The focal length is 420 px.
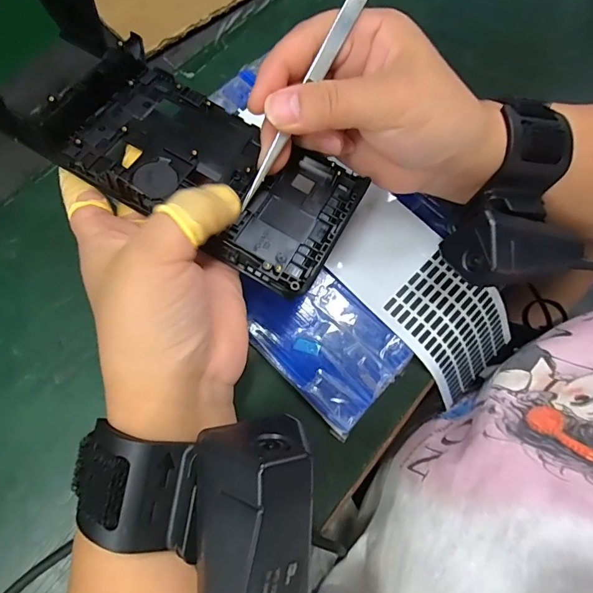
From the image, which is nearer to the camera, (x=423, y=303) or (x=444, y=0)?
(x=423, y=303)

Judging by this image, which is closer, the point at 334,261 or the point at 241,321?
the point at 241,321

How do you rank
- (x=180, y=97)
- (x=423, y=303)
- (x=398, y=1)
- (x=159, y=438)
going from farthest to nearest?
1. (x=398, y=1)
2. (x=423, y=303)
3. (x=180, y=97)
4. (x=159, y=438)

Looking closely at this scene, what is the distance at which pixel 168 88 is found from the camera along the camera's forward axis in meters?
0.217

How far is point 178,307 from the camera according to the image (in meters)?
0.146

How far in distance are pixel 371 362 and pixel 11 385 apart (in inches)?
7.90

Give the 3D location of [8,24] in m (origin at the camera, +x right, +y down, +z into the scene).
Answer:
(-0.196, -0.185, 0.258)

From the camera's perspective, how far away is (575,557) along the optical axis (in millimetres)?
140

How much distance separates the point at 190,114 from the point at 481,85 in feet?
0.763

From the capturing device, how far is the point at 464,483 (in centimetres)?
17.9

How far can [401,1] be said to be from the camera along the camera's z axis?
33.9 centimetres

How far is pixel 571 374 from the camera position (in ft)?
0.690

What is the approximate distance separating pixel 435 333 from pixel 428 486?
0.086 meters

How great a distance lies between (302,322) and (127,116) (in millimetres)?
146

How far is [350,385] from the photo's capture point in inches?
9.38

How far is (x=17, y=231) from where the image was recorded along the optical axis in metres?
0.252

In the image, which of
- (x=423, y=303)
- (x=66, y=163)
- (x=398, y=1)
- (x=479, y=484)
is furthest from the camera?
(x=398, y=1)

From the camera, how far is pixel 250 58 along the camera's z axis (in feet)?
0.985

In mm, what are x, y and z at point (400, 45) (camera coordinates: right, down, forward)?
(45, -109, 176)

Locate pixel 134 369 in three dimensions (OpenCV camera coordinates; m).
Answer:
(-0.057, 0.025, 0.146)

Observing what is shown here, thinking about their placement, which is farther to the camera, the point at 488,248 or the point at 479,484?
the point at 488,248

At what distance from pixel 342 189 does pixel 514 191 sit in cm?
8.7

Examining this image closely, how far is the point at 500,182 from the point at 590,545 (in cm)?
15.1
